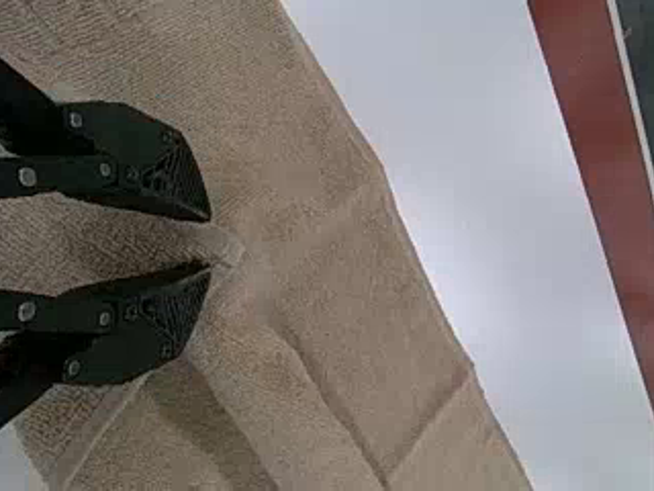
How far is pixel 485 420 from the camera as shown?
15.72 inches

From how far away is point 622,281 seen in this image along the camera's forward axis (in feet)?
7.92

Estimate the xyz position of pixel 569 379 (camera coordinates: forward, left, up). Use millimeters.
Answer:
(484, -277, -153)

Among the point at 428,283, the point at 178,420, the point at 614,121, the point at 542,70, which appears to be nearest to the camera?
the point at 178,420

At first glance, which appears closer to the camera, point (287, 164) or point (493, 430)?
point (287, 164)

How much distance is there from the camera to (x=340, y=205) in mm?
310

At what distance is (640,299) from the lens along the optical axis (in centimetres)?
255.3

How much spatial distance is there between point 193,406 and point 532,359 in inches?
13.52

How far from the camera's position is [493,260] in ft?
1.33

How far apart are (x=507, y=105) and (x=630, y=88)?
108.00 inches

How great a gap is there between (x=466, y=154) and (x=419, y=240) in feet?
0.31

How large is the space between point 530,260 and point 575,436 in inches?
9.14

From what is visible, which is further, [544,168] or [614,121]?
[614,121]

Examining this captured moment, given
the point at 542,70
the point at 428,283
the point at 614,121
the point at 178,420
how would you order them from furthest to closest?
1. the point at 614,121
2. the point at 542,70
3. the point at 428,283
4. the point at 178,420

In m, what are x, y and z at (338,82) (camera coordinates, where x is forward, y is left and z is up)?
(0.310, -0.008, 0.114)

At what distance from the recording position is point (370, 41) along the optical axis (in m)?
0.32

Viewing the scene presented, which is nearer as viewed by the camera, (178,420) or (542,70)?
(178,420)

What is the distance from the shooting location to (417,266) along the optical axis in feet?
1.16

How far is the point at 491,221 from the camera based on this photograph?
402mm

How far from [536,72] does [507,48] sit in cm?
4.8

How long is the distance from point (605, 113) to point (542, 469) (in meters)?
2.45

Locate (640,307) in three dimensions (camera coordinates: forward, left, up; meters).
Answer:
(2.553, -1.919, -0.383)

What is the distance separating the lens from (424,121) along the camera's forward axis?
35.4cm
